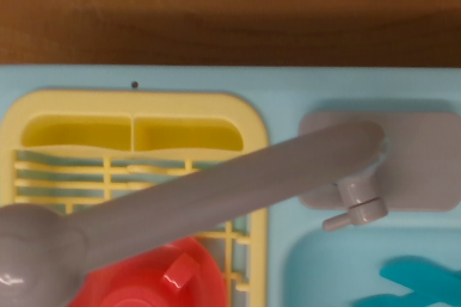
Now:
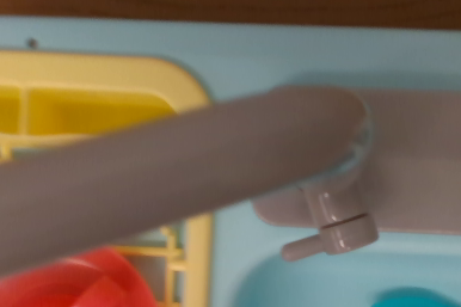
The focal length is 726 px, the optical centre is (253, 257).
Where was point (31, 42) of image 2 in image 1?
[134, 84]
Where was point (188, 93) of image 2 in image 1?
[248, 118]
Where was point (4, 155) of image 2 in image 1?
[106, 166]
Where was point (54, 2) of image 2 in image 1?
[127, 48]
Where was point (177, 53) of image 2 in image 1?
[239, 90]
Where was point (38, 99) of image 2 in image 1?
[141, 126]
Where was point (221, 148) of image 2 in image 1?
[317, 159]
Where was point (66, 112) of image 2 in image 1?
[157, 134]
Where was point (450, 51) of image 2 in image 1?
[432, 84]
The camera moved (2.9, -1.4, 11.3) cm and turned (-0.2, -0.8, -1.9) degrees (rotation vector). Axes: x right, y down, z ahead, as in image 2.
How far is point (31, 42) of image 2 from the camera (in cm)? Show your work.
Match in image 1: (134, 84)
Lens distortion: small
With the camera's turn undone = (134, 84) rotated by (0.2, 0.8, 1.9) degrees = (150, 78)
Shift in x = 150 - 31 = 119 px
Pixels from centre = 150 - 253 = -103 px
Depth = (focal length · move right - pixels from centre · move ahead) / shift = (726 · 2.9 - (-103) · 11.3) / 119 = (2105.4 - (-1163.9)) / 119 = 3269.3 / 119 = 27.5 cm
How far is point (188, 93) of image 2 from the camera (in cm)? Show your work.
Match in image 1: (248, 118)
Lens distortion: small
With the camera's turn undone = (248, 118) rotated by (0.2, 0.8, 1.9) degrees = (263, 115)
Shift in x = 263 - 188 = 75 px
Pixels from centre = 263 - 253 = 10 px
Depth = (focal length · move right - pixels from centre · move ahead) / shift = (726 · 2.9 - 10 · 11.3) / 75 = (2105.4 - 113) / 75 = 1992.4 / 75 = 26.6 cm
